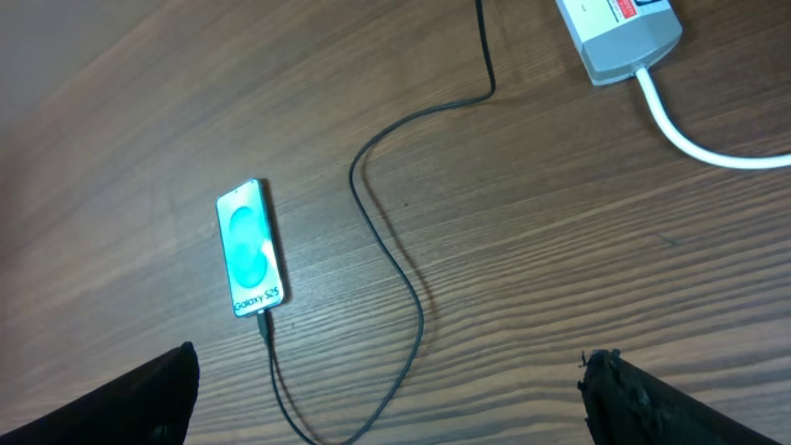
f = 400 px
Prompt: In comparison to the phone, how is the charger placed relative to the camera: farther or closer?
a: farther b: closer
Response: b: closer

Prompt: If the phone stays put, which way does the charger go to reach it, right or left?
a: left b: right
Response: a: left

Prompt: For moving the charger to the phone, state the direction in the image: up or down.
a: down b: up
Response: a: down

